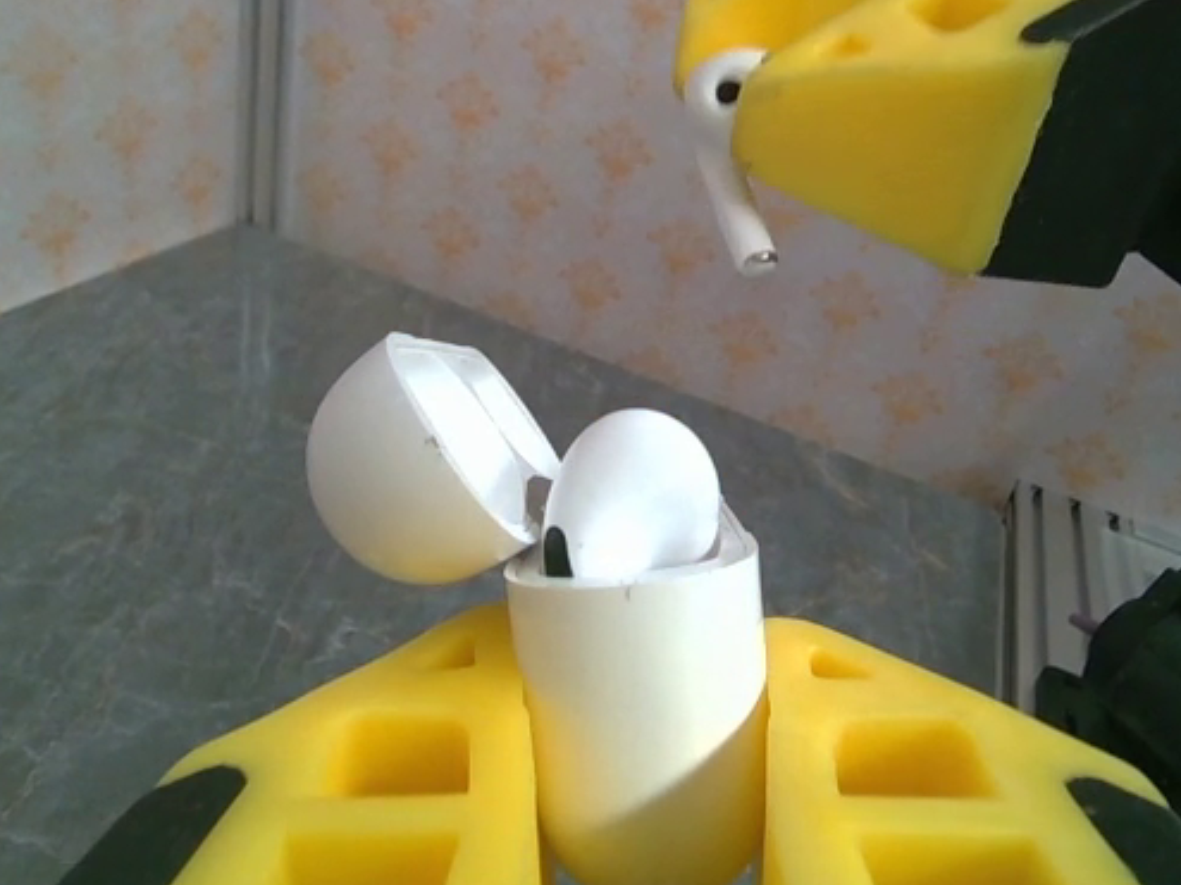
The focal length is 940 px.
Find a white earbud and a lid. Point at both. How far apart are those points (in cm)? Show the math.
White earbud: at (633, 509), depth ≈ 7.6 cm
Lid: at (425, 449), depth ≈ 7.0 cm
Offset in the image plane ≈ 1.6 cm
Depth offset = 7.6 - 7.0 = 0.6 cm
Distance = √(offset in the image plane² + depth offset²) = √(1.6² + 0.6²) = 1.7 cm
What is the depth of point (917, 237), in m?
0.127
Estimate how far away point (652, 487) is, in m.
0.078
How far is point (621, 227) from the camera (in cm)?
79.0
